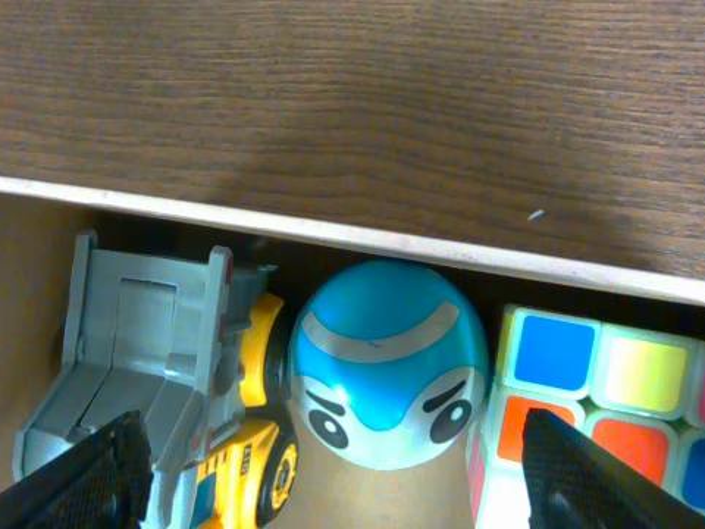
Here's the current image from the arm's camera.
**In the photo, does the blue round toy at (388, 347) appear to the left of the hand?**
no

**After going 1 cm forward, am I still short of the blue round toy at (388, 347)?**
yes

